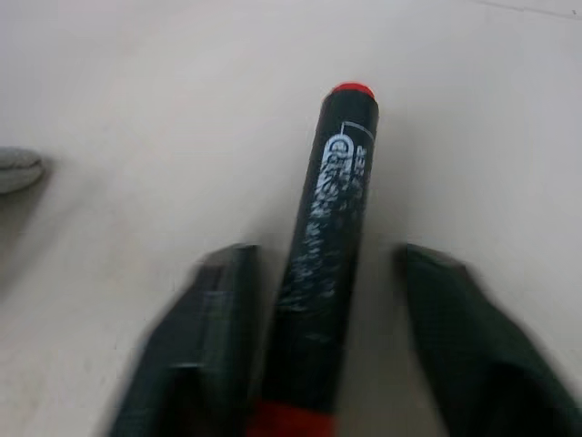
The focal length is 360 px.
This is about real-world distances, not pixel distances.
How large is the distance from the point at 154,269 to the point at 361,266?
5.7cm

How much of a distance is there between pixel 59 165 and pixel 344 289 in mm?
101

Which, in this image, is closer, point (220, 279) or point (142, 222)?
point (220, 279)

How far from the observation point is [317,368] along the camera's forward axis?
7.3cm

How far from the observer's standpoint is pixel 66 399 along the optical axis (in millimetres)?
83

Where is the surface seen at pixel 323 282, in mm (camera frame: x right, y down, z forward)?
(8, 14, 79)

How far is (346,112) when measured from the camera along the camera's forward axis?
0.095 metres

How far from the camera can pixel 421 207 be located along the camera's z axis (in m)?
0.102

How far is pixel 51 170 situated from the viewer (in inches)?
4.59

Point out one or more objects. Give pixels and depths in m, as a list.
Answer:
- red marker (326, 247): 0.082 m

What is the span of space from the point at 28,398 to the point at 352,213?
0.088 meters

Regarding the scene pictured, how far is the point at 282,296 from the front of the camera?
8.0 centimetres

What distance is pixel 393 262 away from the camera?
3.73 inches

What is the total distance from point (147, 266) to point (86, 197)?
0.110ft

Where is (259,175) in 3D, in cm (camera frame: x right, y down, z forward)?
(-0.8, -1.3, 11.1)

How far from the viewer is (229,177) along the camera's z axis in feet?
0.365
